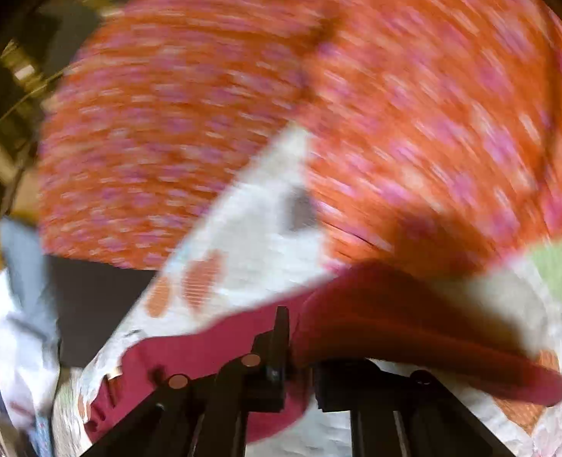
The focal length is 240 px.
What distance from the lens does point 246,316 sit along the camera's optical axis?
0.704 feet

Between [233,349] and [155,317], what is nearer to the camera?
[233,349]

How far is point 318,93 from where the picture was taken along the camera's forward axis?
0.881 ft

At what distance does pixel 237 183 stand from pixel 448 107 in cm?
32.3

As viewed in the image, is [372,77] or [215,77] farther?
[215,77]

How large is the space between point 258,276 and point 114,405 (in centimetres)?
38.6

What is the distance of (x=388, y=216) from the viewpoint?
197 mm

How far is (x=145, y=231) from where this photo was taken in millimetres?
391

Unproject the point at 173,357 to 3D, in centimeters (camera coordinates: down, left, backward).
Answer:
(15.3, 13.4, -23.7)

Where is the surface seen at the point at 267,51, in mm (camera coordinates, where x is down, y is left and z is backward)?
(-274, 25, -291)

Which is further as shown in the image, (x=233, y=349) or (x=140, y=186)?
(x=140, y=186)

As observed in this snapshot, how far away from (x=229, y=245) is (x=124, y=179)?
224 millimetres

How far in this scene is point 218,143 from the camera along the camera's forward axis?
1.186ft

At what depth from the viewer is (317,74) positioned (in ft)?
0.877

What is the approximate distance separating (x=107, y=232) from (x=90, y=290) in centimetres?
17.0

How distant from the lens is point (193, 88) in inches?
11.64

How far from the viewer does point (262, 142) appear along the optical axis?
38.8 centimetres

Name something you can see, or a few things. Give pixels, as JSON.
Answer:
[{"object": "shirt", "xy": [386, 319]}]
